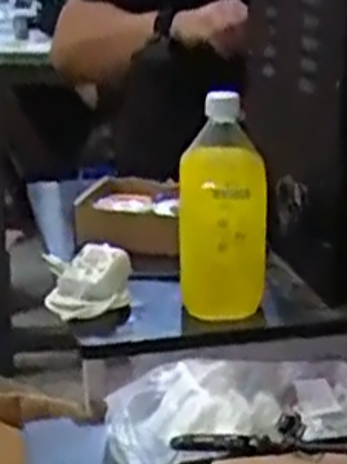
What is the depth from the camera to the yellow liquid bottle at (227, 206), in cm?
86.3
